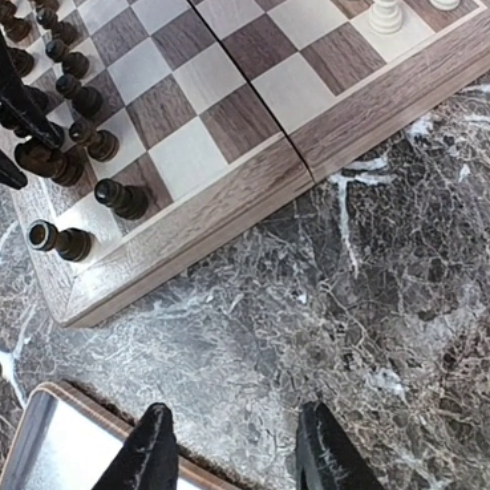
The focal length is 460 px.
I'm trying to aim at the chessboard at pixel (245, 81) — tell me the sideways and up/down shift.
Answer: 0.4 centimetres to the right, 4.3 centimetres up
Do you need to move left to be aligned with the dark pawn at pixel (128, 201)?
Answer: Yes
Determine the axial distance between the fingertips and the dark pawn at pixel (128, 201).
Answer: Roughly 11.5 centimetres
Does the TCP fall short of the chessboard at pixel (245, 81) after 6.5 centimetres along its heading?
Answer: Yes
